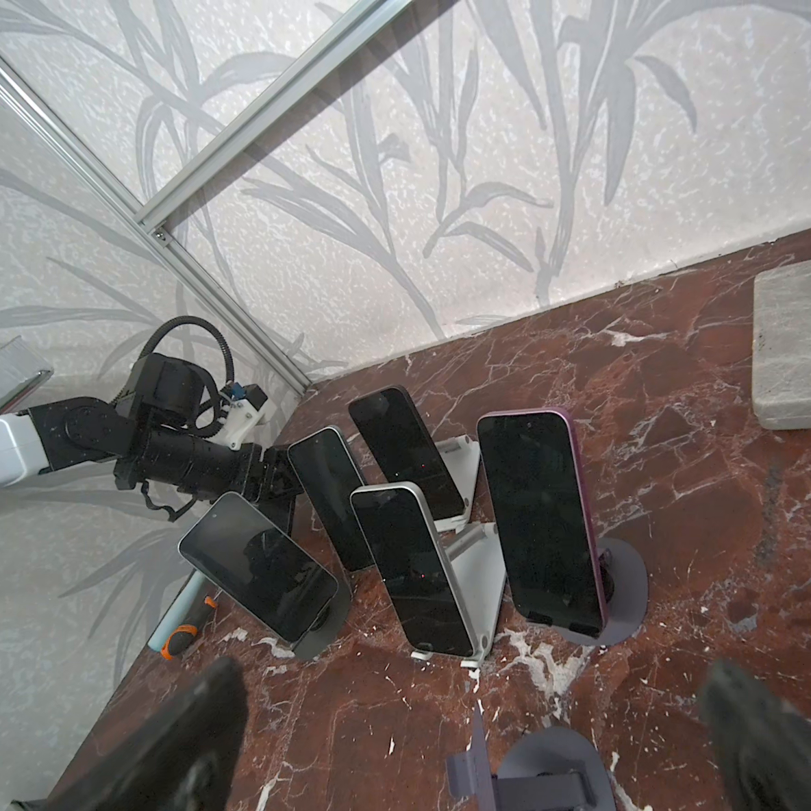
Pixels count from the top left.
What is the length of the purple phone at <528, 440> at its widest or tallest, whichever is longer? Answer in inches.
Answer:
5.7 inches.
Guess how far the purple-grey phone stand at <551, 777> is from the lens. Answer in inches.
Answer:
11.1 inches.
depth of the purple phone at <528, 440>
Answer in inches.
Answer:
11.7 inches.
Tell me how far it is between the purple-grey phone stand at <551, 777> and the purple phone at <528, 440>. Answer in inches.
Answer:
7.5 inches.
